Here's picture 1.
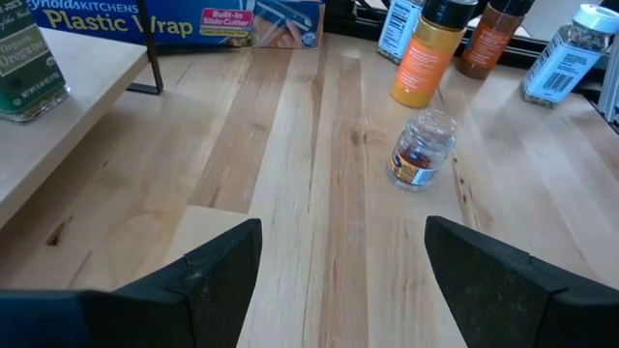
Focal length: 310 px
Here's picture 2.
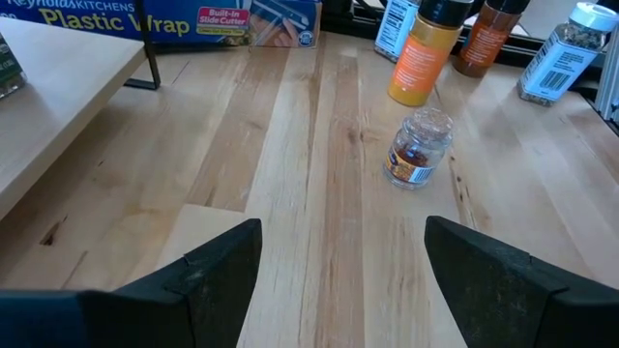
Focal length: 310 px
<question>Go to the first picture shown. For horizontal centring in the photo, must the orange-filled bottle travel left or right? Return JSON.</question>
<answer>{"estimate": "left"}</answer>
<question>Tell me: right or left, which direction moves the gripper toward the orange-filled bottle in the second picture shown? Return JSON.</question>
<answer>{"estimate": "right"}</answer>
